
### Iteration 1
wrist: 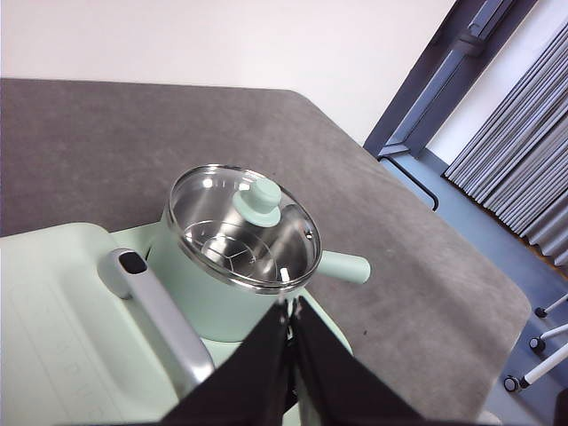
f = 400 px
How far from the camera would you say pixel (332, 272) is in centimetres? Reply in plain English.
About 45.6 cm from the camera.
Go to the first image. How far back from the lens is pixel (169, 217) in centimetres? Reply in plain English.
34.8 cm from the camera.

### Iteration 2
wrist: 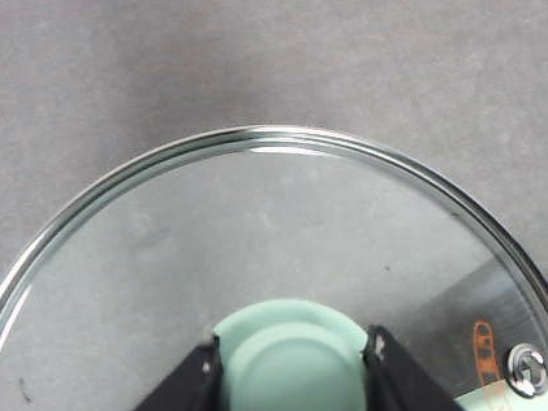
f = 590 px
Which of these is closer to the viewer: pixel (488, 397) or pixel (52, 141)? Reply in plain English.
The closer one is pixel (488, 397).
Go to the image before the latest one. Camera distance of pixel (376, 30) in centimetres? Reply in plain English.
Roughly 117.4 cm.
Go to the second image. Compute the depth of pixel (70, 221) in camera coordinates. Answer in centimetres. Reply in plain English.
Estimated at 15.3 cm.
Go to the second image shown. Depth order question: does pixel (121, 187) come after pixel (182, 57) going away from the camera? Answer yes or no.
No
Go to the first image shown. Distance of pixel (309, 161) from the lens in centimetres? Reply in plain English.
Its depth is about 86.0 cm.
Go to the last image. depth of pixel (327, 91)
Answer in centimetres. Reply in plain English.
That's 42.4 cm.
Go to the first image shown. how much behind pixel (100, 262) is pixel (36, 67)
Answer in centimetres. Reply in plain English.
Roughly 28.0 cm farther from the camera.
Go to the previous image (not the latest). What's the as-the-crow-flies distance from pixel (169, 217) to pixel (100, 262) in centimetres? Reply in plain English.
About 6.9 cm, straight-line.
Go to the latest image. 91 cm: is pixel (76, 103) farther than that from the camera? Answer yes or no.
No
